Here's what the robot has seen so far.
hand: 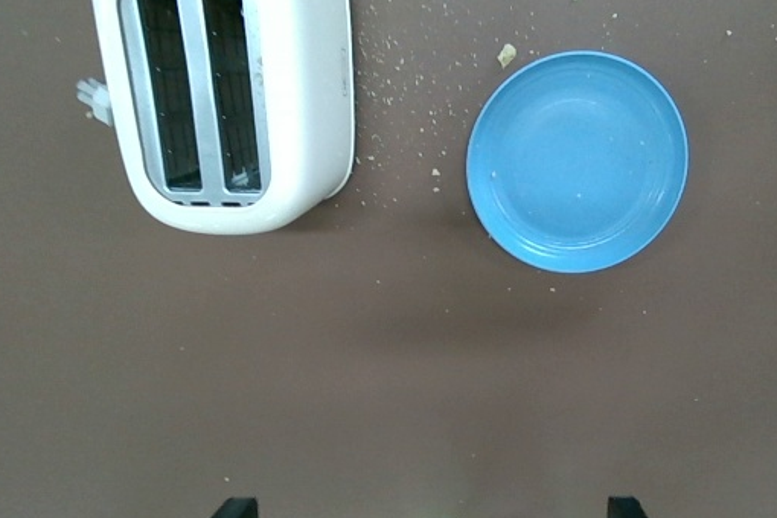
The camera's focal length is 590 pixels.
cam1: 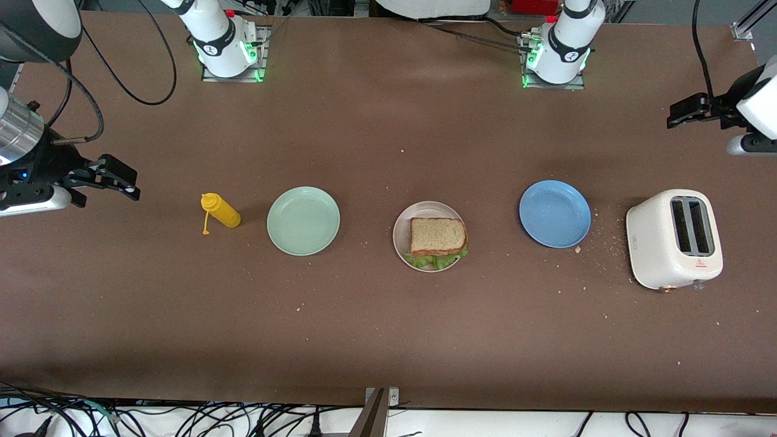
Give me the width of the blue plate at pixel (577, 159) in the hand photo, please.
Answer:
~7.8 inches.
